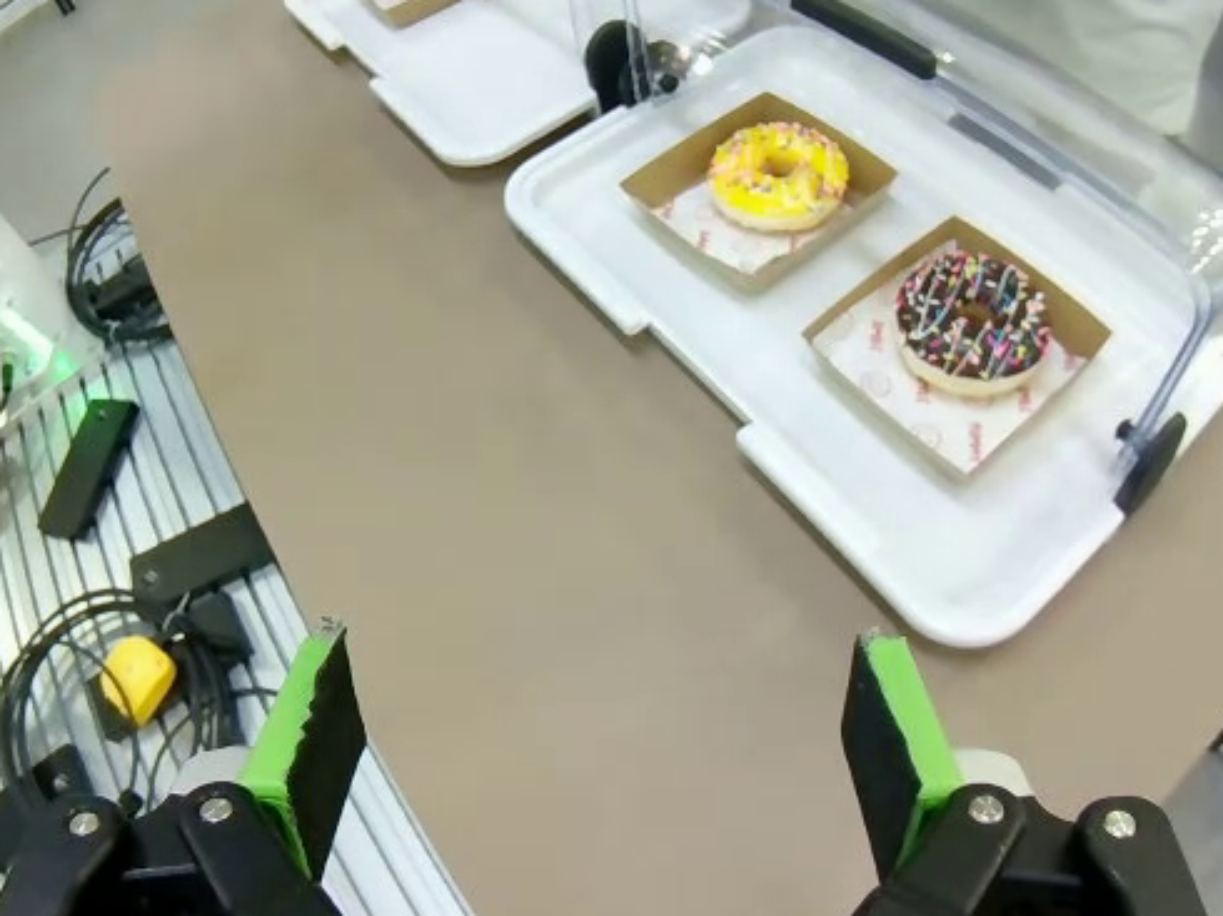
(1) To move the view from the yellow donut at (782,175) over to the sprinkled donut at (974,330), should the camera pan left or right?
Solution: right
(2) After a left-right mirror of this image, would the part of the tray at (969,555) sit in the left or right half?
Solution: left
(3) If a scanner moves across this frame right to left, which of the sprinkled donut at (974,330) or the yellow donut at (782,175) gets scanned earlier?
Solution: the sprinkled donut
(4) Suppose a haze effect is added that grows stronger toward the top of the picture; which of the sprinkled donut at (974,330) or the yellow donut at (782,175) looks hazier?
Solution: the yellow donut
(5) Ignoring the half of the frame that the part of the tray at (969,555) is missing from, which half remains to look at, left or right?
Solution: right
